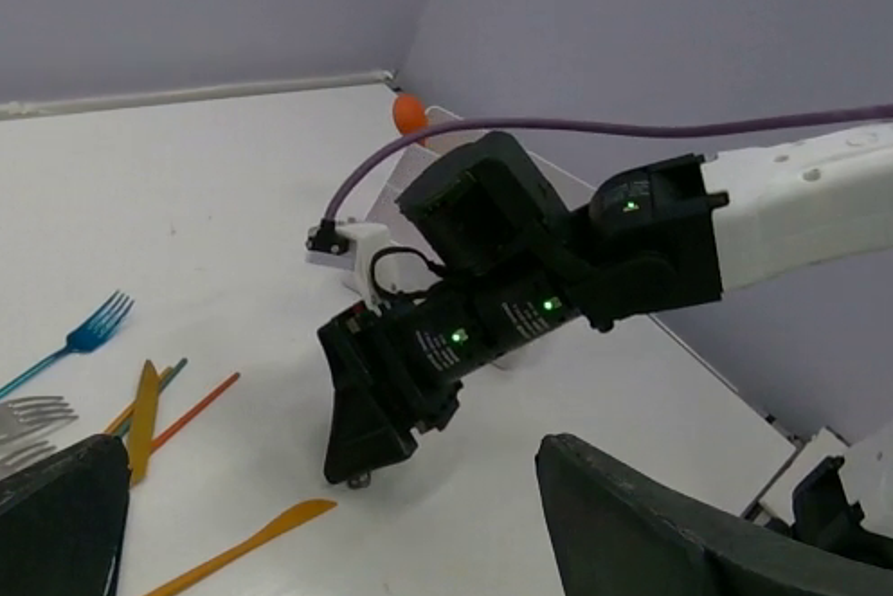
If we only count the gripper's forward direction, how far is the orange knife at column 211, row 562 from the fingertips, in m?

0.105 m.

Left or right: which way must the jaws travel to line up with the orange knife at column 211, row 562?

Left.

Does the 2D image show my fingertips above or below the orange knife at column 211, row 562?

Above.

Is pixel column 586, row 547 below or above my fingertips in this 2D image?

Below.

